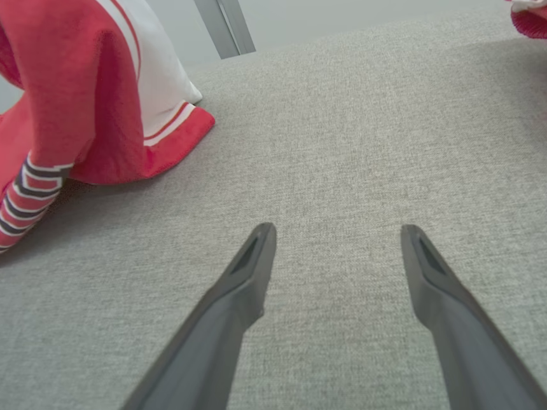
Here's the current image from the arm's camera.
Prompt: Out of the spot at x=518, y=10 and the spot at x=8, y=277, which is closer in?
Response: The spot at x=518, y=10

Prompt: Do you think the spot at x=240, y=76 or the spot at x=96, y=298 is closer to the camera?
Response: The spot at x=96, y=298

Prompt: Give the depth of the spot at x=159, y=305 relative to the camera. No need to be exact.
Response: Around 0.15 meters

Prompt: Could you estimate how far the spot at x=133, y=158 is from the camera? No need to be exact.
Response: Around 0.19 meters

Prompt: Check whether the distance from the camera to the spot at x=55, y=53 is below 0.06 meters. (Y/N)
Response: N

